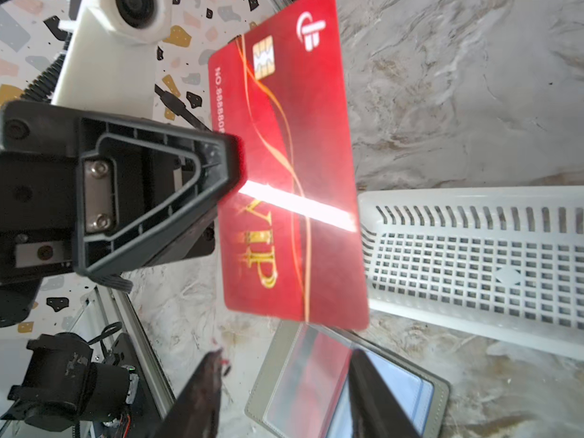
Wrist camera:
Prompt: Turning the picture 90 degrees clockwise into portrait, which half would hold the white perforated basket at pixel (503, 264), the top or bottom?
(a) bottom (b) top
Response: a

Prompt: If this photo were mirrored left to right, would the white perforated basket at pixel (503, 264) end up on the right half?
(a) no (b) yes
Response: a

